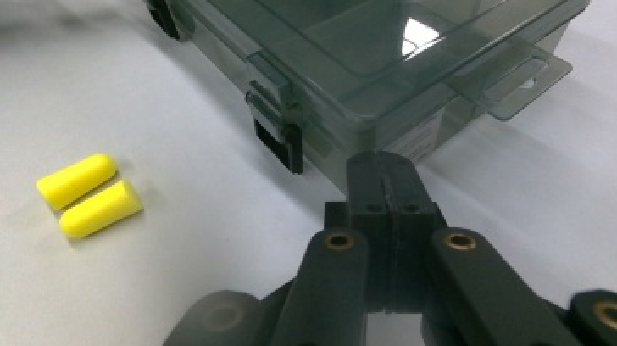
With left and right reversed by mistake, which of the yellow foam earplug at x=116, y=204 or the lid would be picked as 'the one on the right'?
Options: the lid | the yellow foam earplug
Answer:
the yellow foam earplug
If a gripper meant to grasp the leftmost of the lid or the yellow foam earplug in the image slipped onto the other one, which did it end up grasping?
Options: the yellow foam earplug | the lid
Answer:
the lid
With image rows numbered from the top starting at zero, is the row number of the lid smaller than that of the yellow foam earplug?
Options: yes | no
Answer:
yes
